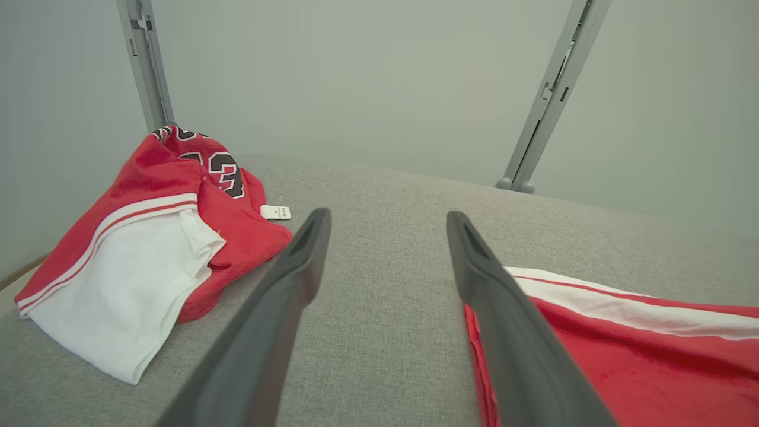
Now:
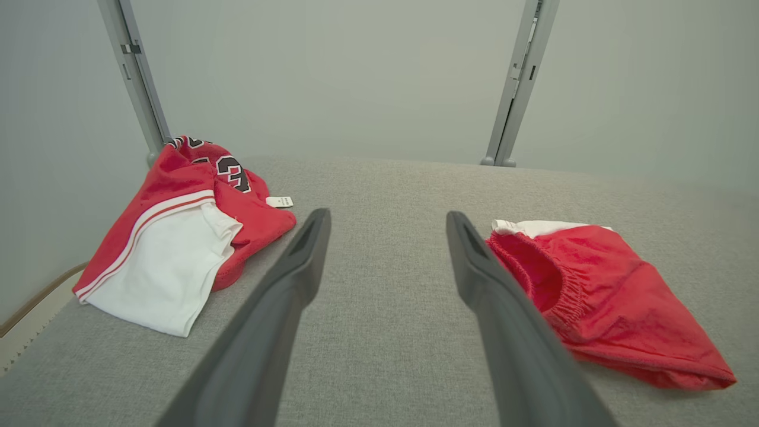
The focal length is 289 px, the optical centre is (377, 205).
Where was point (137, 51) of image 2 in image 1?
[148, 28]
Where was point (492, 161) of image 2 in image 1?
[509, 183]
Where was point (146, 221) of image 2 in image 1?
[111, 224]
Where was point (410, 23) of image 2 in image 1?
[440, 28]
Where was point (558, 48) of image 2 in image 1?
[594, 71]
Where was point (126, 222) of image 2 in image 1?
[88, 223]
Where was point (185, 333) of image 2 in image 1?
[134, 379]
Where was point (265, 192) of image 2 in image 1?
[261, 199]
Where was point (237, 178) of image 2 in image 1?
[230, 179]
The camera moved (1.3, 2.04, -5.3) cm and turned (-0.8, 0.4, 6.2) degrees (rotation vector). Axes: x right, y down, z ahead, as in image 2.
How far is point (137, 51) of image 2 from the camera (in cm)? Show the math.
In image 1: (148, 28)
Lens distortion: too large to triangulate
Estimated depth ≈ 72.2 cm
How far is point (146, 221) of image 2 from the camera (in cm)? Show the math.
In image 1: (111, 224)
Lens distortion: too large to triangulate
Estimated depth ≈ 27.5 cm
